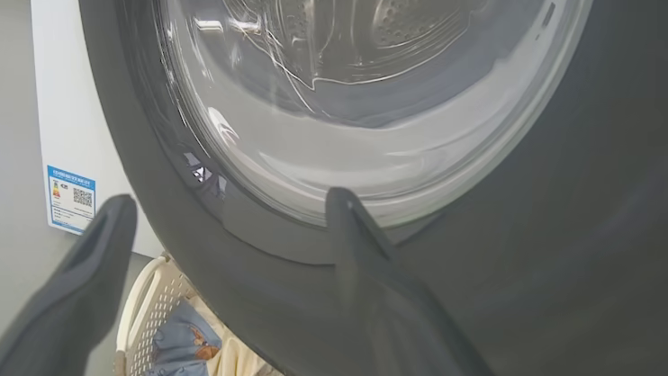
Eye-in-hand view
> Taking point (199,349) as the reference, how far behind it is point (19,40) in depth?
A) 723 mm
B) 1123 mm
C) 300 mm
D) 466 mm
D
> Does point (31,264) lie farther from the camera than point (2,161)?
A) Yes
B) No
B
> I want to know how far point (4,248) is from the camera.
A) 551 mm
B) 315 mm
A
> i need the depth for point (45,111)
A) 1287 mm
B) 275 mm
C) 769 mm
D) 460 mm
D
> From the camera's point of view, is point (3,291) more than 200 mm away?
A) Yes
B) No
A
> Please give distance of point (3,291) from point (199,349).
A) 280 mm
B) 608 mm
A
